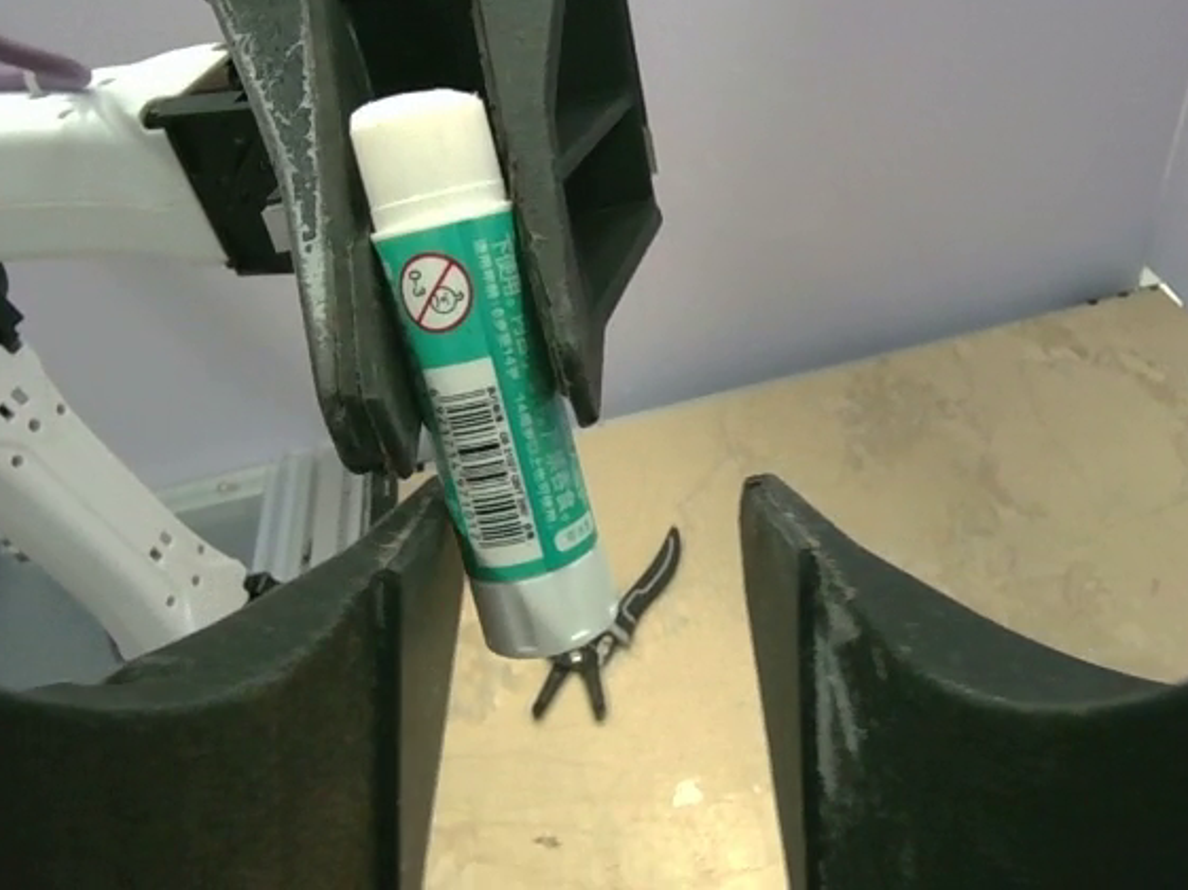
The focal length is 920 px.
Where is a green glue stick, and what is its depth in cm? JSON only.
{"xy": [483, 403], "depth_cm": 11.7}
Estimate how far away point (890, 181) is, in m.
0.76
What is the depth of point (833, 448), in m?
0.75
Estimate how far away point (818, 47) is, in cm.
67.1
